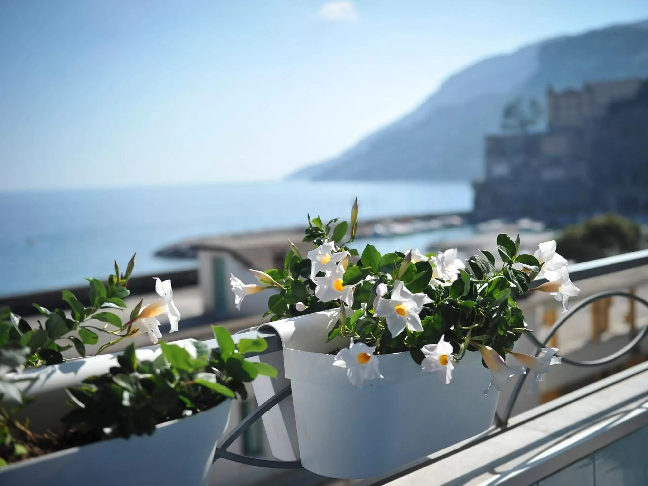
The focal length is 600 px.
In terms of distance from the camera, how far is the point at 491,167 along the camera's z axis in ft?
178

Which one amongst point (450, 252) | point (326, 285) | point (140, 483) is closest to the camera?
point (140, 483)

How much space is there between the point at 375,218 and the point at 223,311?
150ft

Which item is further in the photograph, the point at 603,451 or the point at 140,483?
the point at 603,451

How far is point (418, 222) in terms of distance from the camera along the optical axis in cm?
6075

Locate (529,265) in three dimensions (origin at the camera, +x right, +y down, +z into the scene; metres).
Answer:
(0.27, 0.03, 0.79)

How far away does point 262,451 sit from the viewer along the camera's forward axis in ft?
26.2

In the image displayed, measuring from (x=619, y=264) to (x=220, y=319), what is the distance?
14748mm

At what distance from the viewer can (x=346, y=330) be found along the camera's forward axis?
0.72 metres

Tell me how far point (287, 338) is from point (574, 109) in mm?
60333

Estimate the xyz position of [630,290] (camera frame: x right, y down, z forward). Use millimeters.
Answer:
(3537, 551, 6847)

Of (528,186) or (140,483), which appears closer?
(140,483)

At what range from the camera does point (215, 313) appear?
1579 centimetres

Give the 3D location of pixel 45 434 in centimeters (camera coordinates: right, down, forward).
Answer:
(-24, 17, 52)

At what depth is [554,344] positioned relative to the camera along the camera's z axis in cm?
633

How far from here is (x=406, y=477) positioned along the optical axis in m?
1.05

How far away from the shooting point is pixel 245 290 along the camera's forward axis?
2.62ft

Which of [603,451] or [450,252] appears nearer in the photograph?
[450,252]

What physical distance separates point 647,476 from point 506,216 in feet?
184

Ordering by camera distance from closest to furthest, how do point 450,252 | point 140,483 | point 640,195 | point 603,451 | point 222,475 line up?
point 140,483 < point 450,252 < point 603,451 < point 222,475 < point 640,195

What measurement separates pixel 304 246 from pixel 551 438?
1593 cm

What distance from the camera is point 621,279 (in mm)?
7680

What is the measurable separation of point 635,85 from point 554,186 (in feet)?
35.9
